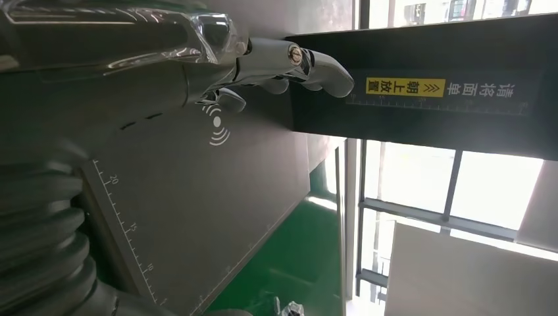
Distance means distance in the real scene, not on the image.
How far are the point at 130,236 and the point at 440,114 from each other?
1.321 feet

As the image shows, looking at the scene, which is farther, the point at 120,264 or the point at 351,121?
the point at 351,121

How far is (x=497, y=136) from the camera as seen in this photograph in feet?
1.167

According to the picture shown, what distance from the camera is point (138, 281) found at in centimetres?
29.2

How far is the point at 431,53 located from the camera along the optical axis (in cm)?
36.2

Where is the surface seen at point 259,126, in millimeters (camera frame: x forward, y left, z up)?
(446, 30, 52)

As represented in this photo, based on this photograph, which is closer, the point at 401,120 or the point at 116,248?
the point at 116,248

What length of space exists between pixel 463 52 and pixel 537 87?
86mm

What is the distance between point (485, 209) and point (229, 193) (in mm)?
3246

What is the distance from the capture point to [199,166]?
0.345 meters

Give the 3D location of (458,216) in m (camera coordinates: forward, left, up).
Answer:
(2.994, -1.905, -0.600)

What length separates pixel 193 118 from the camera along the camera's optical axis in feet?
1.063

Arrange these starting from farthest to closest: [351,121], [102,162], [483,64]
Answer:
[351,121]
[483,64]
[102,162]

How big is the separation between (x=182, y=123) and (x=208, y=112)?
0.042 meters

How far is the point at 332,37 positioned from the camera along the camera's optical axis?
0.428m

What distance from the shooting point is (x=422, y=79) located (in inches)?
14.92

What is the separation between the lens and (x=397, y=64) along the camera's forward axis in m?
0.389

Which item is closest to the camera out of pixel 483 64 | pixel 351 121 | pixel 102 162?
pixel 102 162

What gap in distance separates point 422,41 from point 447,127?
0.119 m

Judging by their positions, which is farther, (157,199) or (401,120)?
(401,120)

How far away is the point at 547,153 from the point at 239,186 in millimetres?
390

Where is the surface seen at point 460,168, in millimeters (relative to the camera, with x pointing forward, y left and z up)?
(2824, -1809, -85)

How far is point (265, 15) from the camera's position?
42.5 cm
